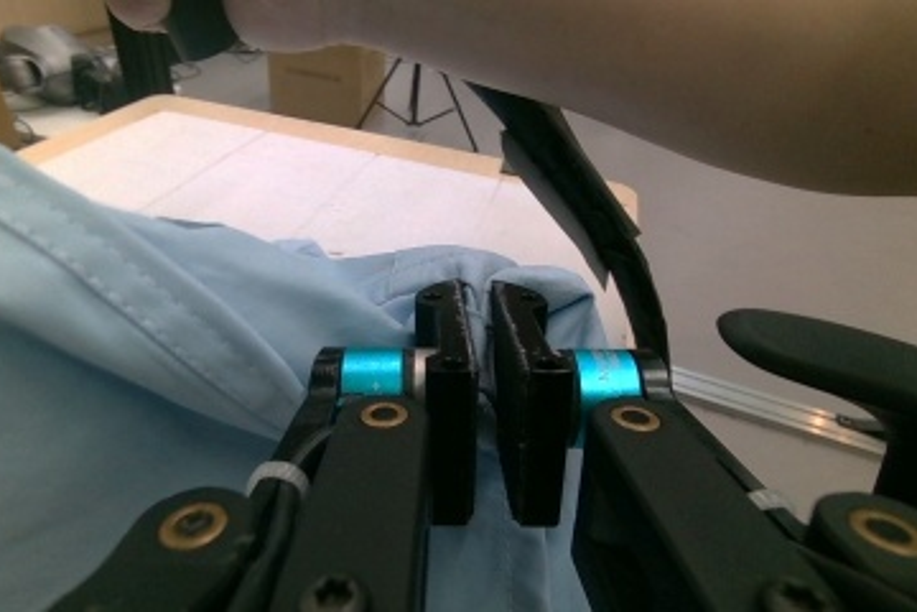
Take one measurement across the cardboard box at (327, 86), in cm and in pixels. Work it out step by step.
True size ≈ 45.3 cm
Opposite edges: (271, 86), (378, 86)
Size in pixels = 378 − 271 = 107 px
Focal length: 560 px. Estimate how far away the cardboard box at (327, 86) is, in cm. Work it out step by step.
Depth = focal length × true size ÷ size in pixels = 560 × 45.3 ÷ 107 = 237.1 cm
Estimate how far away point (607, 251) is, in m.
0.216
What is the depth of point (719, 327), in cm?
38.7
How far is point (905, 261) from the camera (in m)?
1.795
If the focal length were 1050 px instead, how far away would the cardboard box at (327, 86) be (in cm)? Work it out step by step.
Depth = focal length × true size ÷ size in pixels = 1050 × 45.3 ÷ 107 = 444.5 cm
